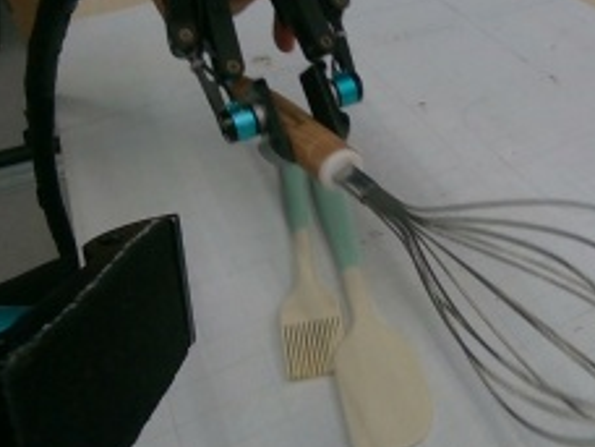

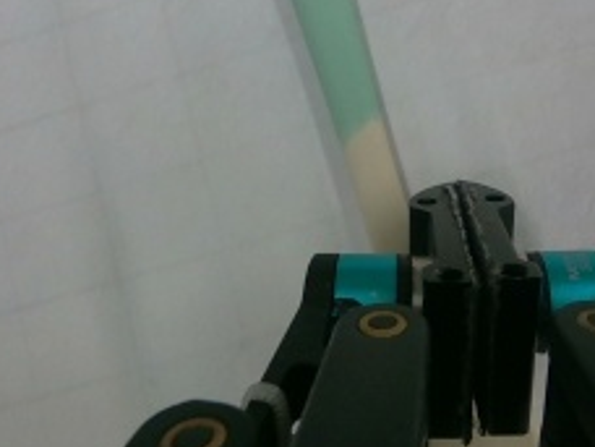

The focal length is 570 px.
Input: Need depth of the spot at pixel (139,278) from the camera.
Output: Depth: 12.8 centimeters.
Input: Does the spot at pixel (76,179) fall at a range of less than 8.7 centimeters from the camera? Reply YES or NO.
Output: NO
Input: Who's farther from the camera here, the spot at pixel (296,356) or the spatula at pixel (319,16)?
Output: The spatula at pixel (319,16), I'd say.
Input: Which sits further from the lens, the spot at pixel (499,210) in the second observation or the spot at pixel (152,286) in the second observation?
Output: Looks like the spot at pixel (152,286) in the second observation.
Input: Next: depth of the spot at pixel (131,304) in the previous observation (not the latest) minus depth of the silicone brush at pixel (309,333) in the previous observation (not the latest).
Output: Approximately -21.1 centimeters.
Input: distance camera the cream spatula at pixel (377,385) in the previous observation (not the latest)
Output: The depth is 27.1 centimeters.
